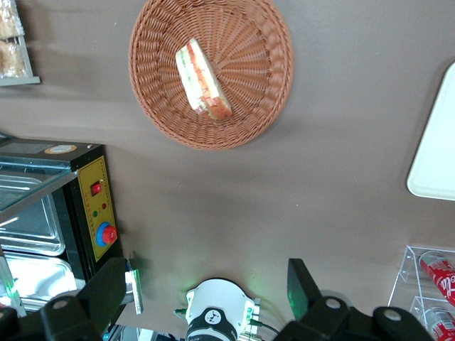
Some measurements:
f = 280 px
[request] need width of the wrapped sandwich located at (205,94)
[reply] About 5.4 cm across.
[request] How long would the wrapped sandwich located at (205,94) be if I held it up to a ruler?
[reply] It measures roughly 14.0 cm.
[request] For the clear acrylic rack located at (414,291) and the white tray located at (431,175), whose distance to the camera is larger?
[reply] The clear acrylic rack is further away.
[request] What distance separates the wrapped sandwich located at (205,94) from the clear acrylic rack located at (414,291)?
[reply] Close to 66.6 cm.
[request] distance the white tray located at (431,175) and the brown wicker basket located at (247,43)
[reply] Approximately 44.1 cm.
